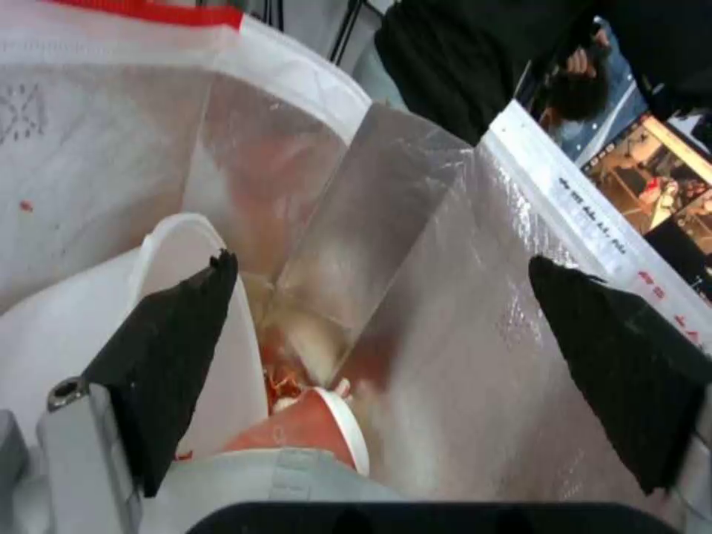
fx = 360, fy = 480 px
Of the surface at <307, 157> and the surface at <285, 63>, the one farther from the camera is the surface at <307, 157>.
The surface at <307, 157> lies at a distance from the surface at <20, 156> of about 15.6 centimeters.
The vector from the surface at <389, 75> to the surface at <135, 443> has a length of 82.9 centimeters.
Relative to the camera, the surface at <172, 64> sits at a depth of 20.0 centimeters.
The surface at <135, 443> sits 7.2 centimeters from the camera.
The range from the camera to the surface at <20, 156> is 18.0 centimeters.
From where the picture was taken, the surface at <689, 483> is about 7.1 centimeters away.
